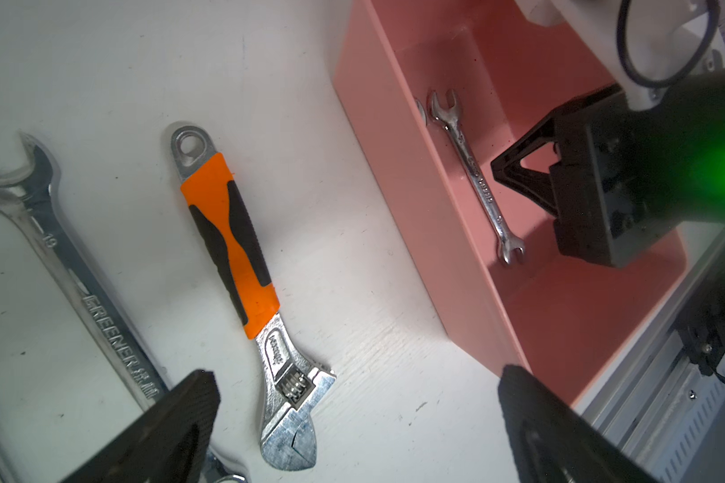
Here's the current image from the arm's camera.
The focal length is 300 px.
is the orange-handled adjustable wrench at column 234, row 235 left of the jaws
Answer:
Yes
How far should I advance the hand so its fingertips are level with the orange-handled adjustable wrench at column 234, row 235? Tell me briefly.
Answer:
Around 8.5 cm to go.
